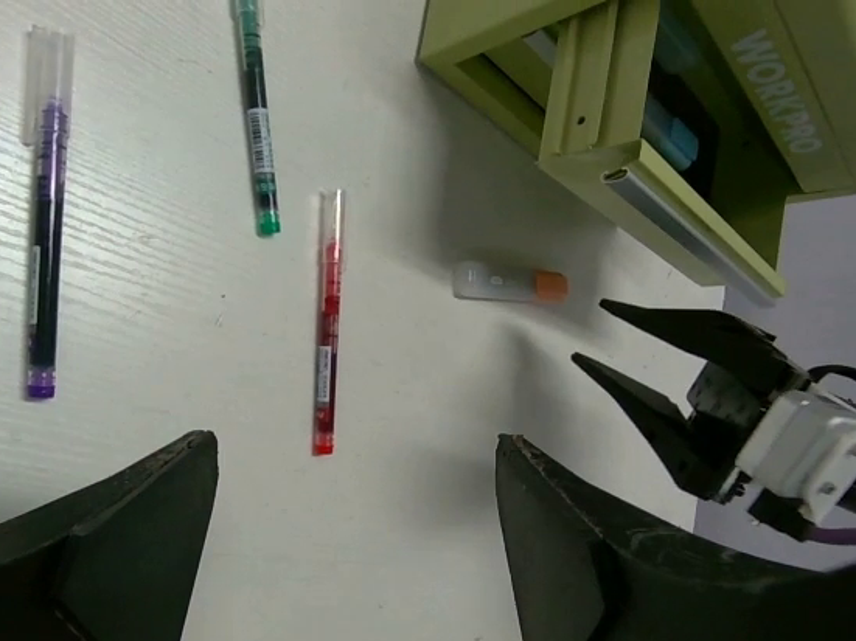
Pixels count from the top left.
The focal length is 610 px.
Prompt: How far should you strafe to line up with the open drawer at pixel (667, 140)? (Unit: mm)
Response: right 188 millimeters

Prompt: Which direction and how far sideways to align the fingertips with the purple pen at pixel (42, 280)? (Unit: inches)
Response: left 4.8 inches

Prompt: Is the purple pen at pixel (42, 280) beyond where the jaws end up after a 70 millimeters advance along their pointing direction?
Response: yes

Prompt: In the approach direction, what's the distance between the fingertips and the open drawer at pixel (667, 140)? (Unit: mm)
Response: roughly 278 millimeters

